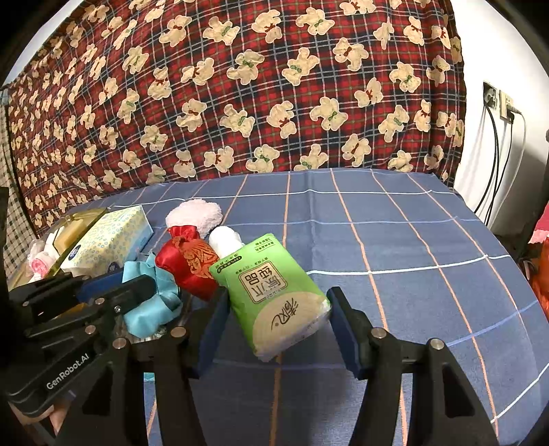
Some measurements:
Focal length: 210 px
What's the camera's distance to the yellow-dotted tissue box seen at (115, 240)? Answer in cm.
20.1 centimetres

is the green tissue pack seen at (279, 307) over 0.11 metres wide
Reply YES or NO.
NO

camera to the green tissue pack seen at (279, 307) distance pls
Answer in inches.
4.2 inches

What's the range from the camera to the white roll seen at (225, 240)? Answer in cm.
20.8 centimetres

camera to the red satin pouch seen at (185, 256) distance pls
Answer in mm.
162 millimetres

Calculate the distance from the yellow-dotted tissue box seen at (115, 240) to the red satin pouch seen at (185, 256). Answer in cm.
12.8 centimetres

